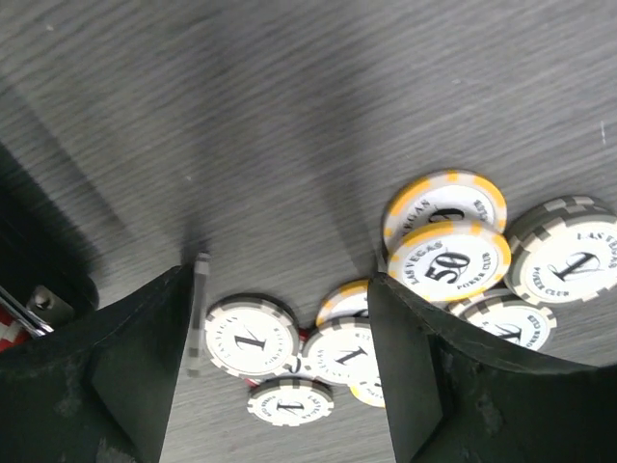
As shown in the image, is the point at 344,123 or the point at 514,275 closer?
the point at 344,123

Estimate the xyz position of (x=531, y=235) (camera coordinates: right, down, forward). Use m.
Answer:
(0.072, 0.001, 0.137)

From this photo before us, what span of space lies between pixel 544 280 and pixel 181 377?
152mm

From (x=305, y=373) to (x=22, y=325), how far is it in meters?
0.11

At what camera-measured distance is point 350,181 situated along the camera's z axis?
0.436ft

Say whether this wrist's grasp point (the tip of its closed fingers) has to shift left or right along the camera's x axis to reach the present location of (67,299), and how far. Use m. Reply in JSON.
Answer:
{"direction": "left", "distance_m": 0.064}

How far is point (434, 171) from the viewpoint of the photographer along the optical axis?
0.434 ft

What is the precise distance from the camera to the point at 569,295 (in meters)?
0.15

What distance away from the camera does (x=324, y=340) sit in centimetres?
16.4

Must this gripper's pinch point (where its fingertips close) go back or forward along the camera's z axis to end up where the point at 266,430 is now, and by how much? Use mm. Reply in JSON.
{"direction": "forward", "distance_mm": 63}

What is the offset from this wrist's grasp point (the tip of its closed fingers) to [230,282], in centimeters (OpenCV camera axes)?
(-1.8, 0.2, 0.5)

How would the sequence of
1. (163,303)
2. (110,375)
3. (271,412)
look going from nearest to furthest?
1. (110,375)
2. (163,303)
3. (271,412)

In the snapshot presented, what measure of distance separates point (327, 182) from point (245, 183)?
0.03m

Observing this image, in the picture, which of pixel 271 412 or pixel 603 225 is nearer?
pixel 603 225

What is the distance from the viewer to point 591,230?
0.14 metres

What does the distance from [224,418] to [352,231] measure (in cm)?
12.4

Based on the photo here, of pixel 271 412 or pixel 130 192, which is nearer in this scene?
pixel 130 192

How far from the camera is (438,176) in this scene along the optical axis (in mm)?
130

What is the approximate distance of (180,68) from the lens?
0.364 feet

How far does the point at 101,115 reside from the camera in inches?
4.60

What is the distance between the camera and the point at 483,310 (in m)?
0.16

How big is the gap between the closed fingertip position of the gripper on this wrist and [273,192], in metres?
0.03

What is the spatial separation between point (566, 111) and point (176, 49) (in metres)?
0.11

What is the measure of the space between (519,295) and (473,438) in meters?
0.10

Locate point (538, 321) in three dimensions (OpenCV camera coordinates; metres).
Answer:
(0.088, 0.034, 0.163)

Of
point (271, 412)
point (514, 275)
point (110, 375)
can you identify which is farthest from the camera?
point (271, 412)

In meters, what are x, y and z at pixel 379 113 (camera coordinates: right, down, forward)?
(0.020, -0.034, 0.121)
